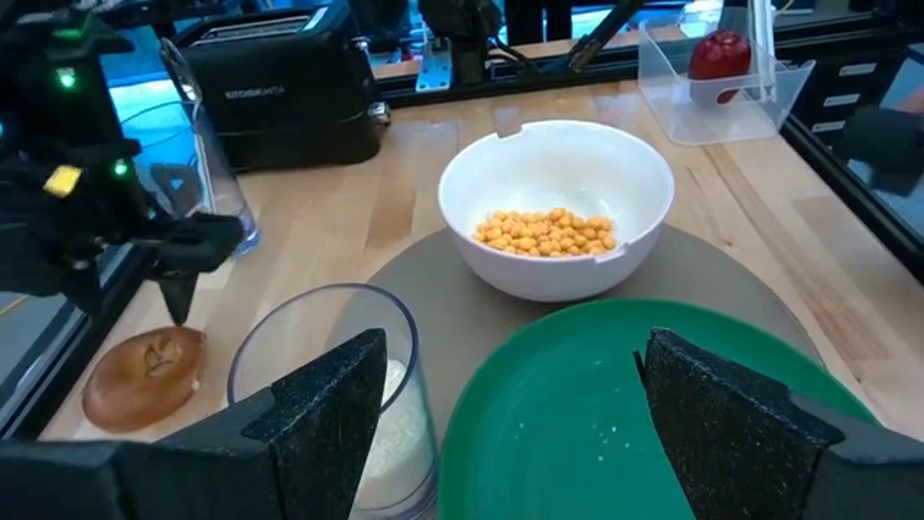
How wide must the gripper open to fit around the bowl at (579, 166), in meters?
0.175 metres
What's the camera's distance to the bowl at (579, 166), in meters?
0.435 metres
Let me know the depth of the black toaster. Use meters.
0.521 metres
